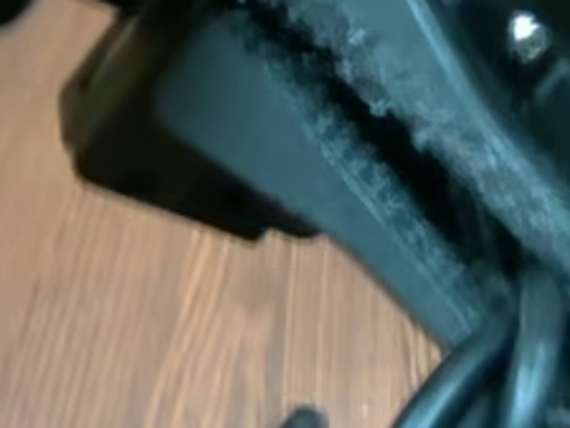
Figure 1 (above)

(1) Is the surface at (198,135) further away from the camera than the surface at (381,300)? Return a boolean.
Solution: false
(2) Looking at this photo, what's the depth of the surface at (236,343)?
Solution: Roughly 56.2 centimetres from the viewpoint.
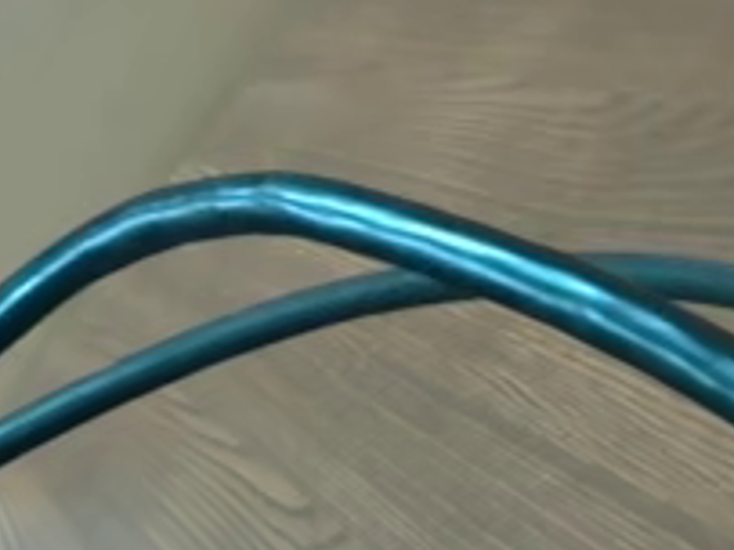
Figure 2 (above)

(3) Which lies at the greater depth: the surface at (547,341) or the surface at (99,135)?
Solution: The surface at (99,135) is deeper.
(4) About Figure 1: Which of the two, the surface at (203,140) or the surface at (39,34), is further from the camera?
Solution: That would be the surface at (39,34).
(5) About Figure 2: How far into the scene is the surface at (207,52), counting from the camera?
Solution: About 104.8 centimetres from the camera.
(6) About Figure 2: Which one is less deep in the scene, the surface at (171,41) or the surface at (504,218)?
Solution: It's the surface at (504,218).
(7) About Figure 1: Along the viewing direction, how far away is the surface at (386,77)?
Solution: Estimated at 10.4 centimetres.
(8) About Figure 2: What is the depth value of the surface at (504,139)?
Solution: The camera is 71.3 centimetres from the surface at (504,139).
